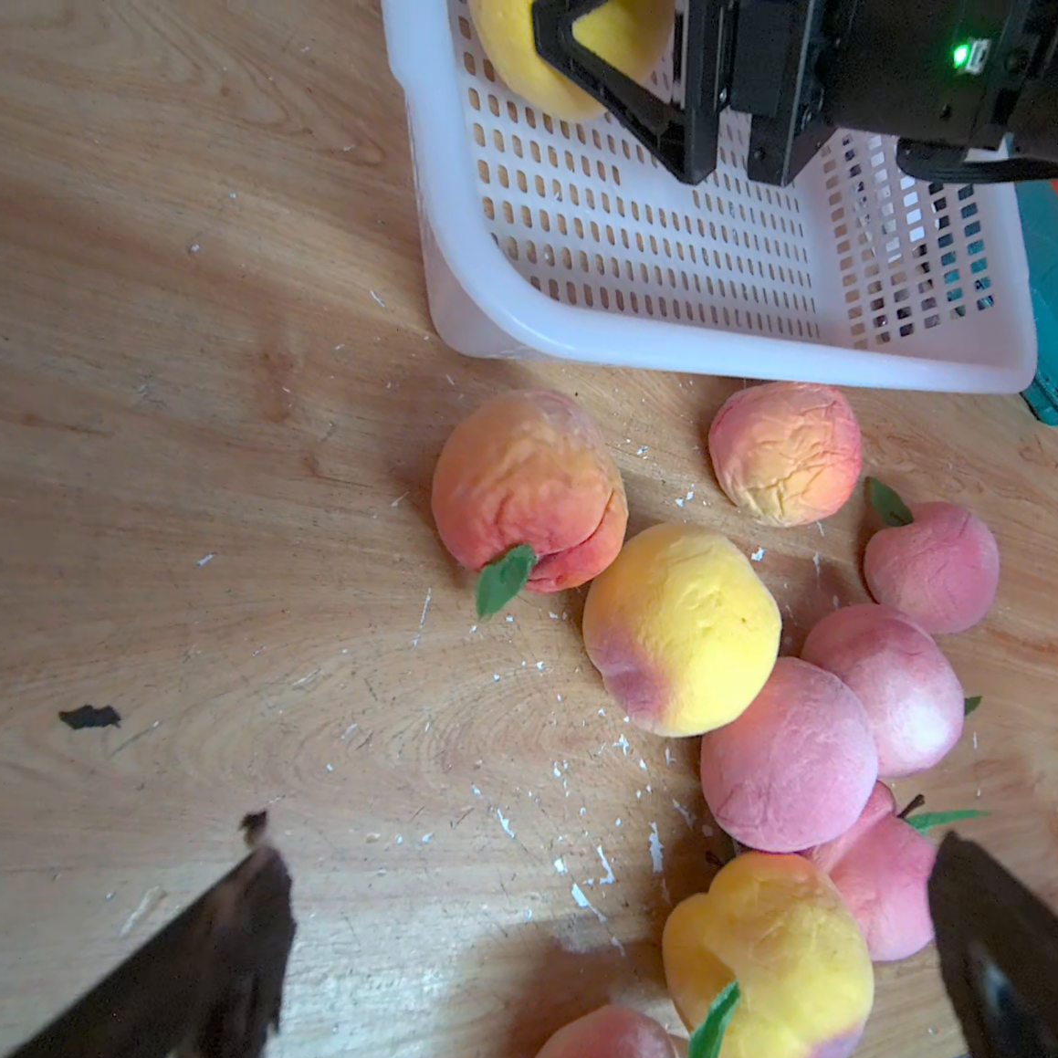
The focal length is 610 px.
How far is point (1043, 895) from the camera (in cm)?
47.5
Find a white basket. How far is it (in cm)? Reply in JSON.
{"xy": [855, 279], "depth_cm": 40.3}
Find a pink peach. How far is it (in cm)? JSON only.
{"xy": [782, 439], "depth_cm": 28.6}
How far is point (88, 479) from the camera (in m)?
0.184
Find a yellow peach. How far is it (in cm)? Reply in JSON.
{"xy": [679, 606], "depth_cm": 22.4}
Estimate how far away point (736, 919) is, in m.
0.239
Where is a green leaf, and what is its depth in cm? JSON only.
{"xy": [508, 572], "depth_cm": 21.5}
